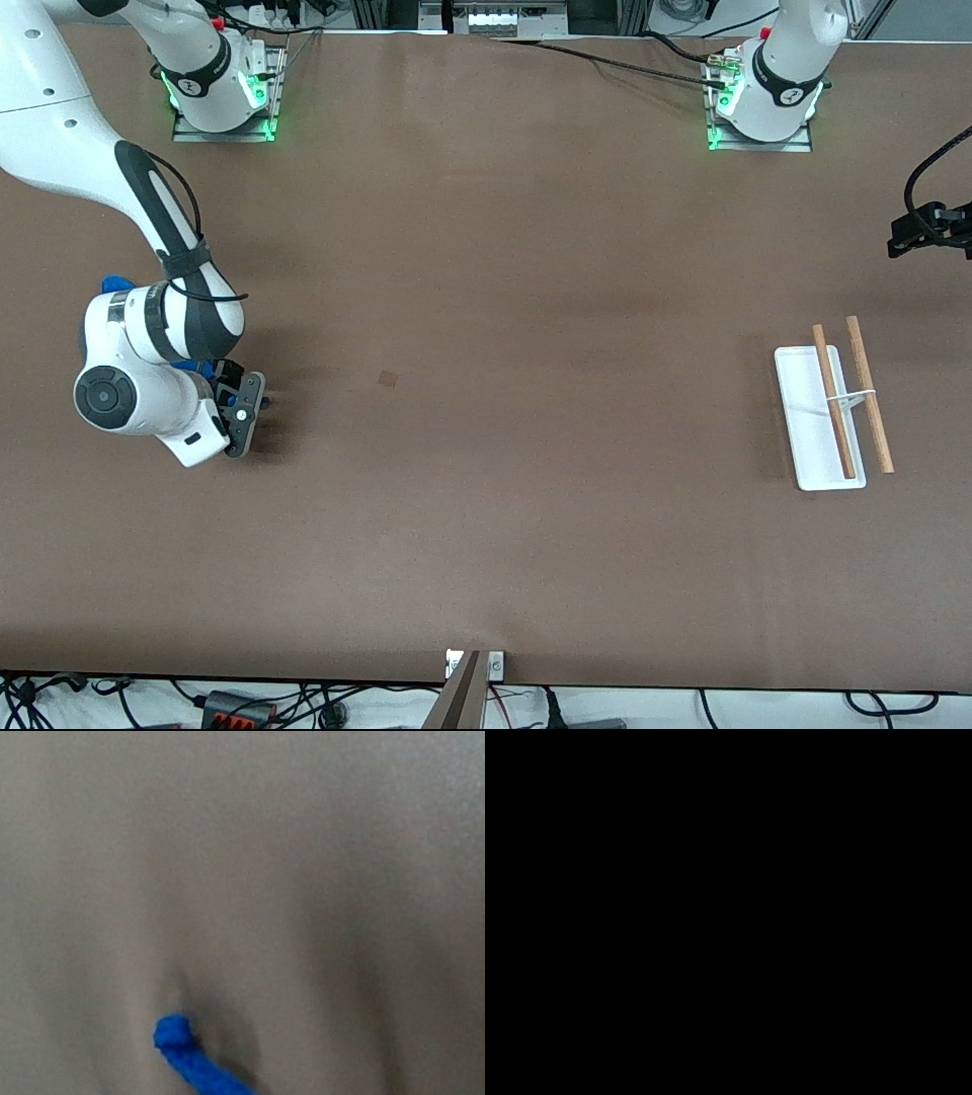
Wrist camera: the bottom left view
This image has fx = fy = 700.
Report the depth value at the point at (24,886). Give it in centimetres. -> about 15.7 cm
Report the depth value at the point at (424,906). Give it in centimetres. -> about 13.0 cm
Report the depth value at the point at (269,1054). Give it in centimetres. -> about 14.3 cm
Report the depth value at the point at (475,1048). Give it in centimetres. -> about 13.0 cm
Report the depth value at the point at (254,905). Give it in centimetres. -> about 14.1 cm
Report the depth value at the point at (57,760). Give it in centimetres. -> about 15.2 cm
